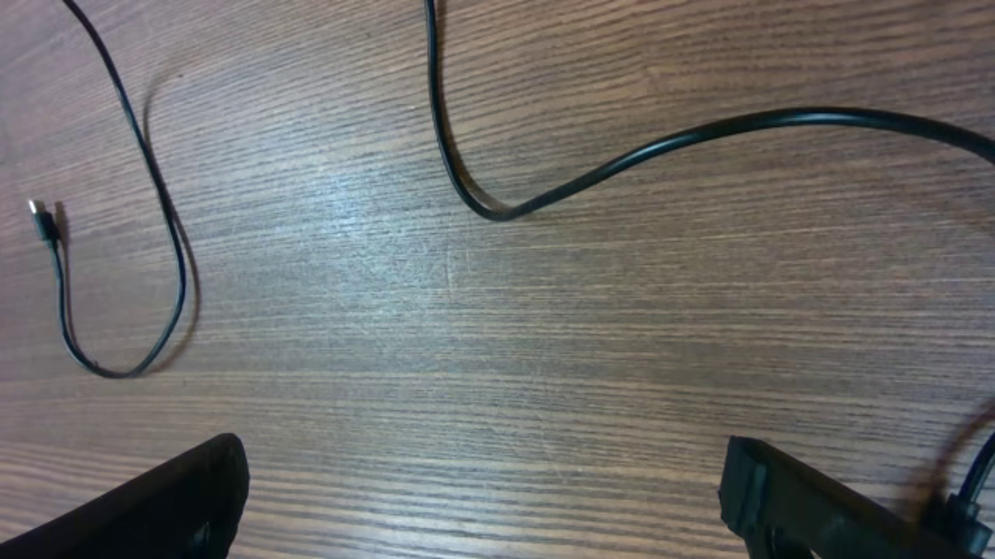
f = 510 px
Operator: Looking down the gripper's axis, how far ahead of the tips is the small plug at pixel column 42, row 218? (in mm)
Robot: approx. 198 millimeters
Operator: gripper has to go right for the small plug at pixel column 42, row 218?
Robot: no
